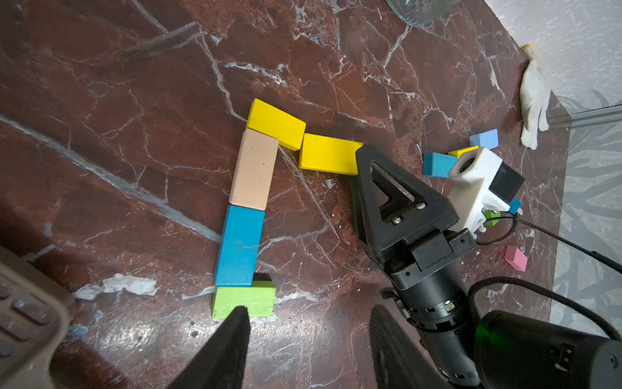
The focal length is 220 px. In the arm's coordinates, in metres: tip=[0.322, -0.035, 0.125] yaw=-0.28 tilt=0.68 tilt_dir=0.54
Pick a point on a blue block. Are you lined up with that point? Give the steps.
Blue block: pixel (240, 238)
Spot straight below the gripper: (252, 259)
Offset right in the picture ≈ -0.010 m
Offset up in the picture ≈ 0.017 m
Picture right, in the arm's axes = (cos(yaw), sin(yaw)) = (cos(-0.28), sin(-0.28)) = (0.961, -0.276)
Picture up, in the arm's axes = (-sin(yaw), cos(yaw)) = (0.276, 0.961)
Move = offset right × picture right + offset up × picture up = -0.010 × (0.961, -0.276) + 0.017 × (0.276, 0.961) = (-0.005, 0.019) m
Goal = tip + move = (0.322, -0.035) + (-0.005, 0.019) = (0.317, -0.016) m
Distance to move = √((-0.005)² + 0.019²) = 0.01965 m
Lined up (within 0.02 m)? 0.01965 < 0.02, so yes
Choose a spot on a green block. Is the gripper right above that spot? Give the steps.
Green block: pixel (256, 296)
Spot straight below the gripper: (252, 259)
Offset right in the picture ≈ 0.004 m
Offset up in the picture ≈ -0.031 m
Picture right, in the arm's axes = (cos(yaw), sin(yaw)) = (cos(-0.28), sin(-0.28)) = (0.961, -0.276)
Picture up, in the arm's axes = (-sin(yaw), cos(yaw)) = (0.276, 0.961)
Move = offset right × picture right + offset up × picture up = 0.004 × (0.961, -0.276) + (-0.031) × (0.276, 0.961) = (-0.005, -0.031) m
Goal = tip + move = (0.322, -0.035) + (-0.005, -0.031) = (0.317, -0.066) m
Distance to move = √((-0.005)² + (-0.031)²) = 0.031 m
Lined up (within 0.02 m)? 0.031 ≥ 0.02, so no
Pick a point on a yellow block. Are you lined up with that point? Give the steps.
Yellow block: pixel (269, 120)
Spot straight below the gripper: (252, 259)
Offset right in the picture ≈ 0.014 m
Offset up in the picture ≈ 0.110 m
Picture right, in the arm's axes = (cos(yaw), sin(yaw)) = (cos(-0.28), sin(-0.28)) = (0.961, -0.276)
Picture up, in the arm's axes = (-sin(yaw), cos(yaw)) = (0.276, 0.961)
Move = offset right × picture right + offset up × picture up = 0.014 × (0.961, -0.276) + 0.110 × (0.276, 0.961) = (0.044, 0.102) m
Goal = tip + move = (0.322, -0.035) + (0.044, 0.102) = (0.366, 0.067) m
Distance to move = √(0.044² + 0.102²) = 0.111 m
Lined up (within 0.02 m)? 0.111 ≥ 0.02, so no
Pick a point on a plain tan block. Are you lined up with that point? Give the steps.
Plain tan block: pixel (260, 146)
Spot straight below the gripper: (252, 259)
Offset right in the picture ≈ 0.006 m
Offset up in the picture ≈ 0.088 m
Picture right, in the arm's axes = (cos(yaw), sin(yaw)) = (cos(-0.28), sin(-0.28)) = (0.961, -0.276)
Picture up, in the arm's axes = (-sin(yaw), cos(yaw)) = (0.276, 0.961)
Move = offset right × picture right + offset up × picture up = 0.006 × (0.961, -0.276) + 0.088 × (0.276, 0.961) = (0.030, 0.083) m
Goal = tip + move = (0.322, -0.035) + (0.030, 0.083) = (0.352, 0.048) m
Distance to move = √(0.030² + 0.083²) = 0.088 m
Lined up (within 0.02 m)? 0.088 ≥ 0.02, so no
